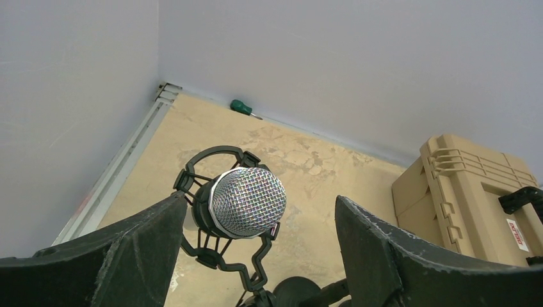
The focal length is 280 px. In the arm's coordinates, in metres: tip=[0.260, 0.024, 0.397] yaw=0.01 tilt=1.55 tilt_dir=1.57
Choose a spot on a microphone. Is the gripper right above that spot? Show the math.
Microphone: at (246, 201)
Going straight down, the gripper lands at: (244, 234)
Offset right in the picture ≈ -0.002 m
Offset up in the picture ≈ 0.017 m
Picture right, in the arm's axes = (cos(yaw), sin(yaw)) = (cos(0.01), sin(0.01)) = (1.000, 0.010)
Picture up, in the arm's axes = (-sin(yaw), cos(yaw)) = (-0.010, 1.000)
Move = offset right × picture right + offset up × picture up = -0.002 × (1.000, 0.010) + 0.017 × (-0.010, 1.000) = (-0.002, 0.017) m
New position = tip + move = (0.260, 0.024) + (-0.002, 0.017) = (0.258, 0.041) m
Distance to move = √((-0.002)² + 0.017²) = 0.017 m
Lined up (within 0.02 m)? 0.017 < 0.02, so yes
